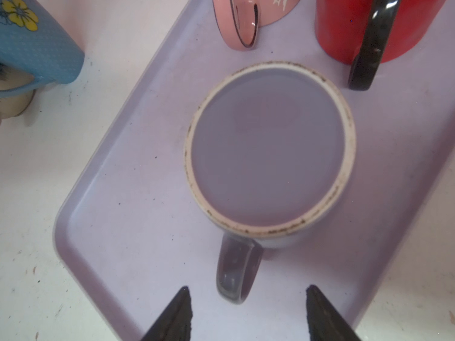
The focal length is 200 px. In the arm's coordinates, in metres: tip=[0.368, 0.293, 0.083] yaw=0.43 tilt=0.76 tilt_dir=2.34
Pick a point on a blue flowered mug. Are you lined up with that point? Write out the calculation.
Blue flowered mug: at (12, 32)
Going straight down, the gripper lands at: (268, 272)
Gap right in the picture ~ -0.235 m
Gap up in the picture ~ 0.211 m
Picture right, in the arm's axes = (cos(yaw), sin(yaw)) = (cos(0.43), sin(0.43)) = (0.909, 0.417)
Picture up, in the arm's axes = (-sin(yaw), cos(yaw)) = (-0.417, 0.909)
Move = gap right * picture right + gap up * picture up = -0.235 * (0.909, 0.417) + 0.211 * (-0.417, 0.909) = (-0.302, 0.094) m
New position = tip + move = (0.368, 0.293) + (-0.302, 0.094) = (0.066, 0.387) m
Distance to move = sqrt((-0.302)**2 + 0.094**2) = 0.316 m
Lined up (within 0.02 m)? 0.316 >= 0.02, so no
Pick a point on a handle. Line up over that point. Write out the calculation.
Handle: at (360, 75)
Going straight down, the gripper lands at: (268, 272)
Gap right in the picture ~ 0.072 m
Gap up in the picture ~ 0.121 m
Picture right, in the arm's axes = (cos(yaw), sin(yaw)) = (cos(0.43), sin(0.43)) = (0.909, 0.417)
Picture up, in the arm's axes = (-sin(yaw), cos(yaw)) = (-0.417, 0.909)
Move = gap right * picture right + gap up * picture up = 0.072 * (0.909, 0.417) + 0.121 * (-0.417, 0.909) = (0.015, 0.140) m
New position = tip + move = (0.368, 0.293) + (0.015, 0.140) = (0.383, 0.433) m
Distance to move = sqrt(0.015**2 + 0.140**2) = 0.141 m
Lined up already (within 0.02 m)? 0.141 >= 0.02, so no
